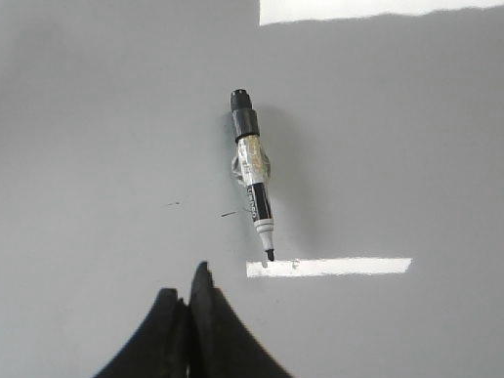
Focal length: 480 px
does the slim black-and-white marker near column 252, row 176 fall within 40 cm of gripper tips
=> yes
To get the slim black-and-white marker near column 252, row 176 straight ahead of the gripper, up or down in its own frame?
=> down
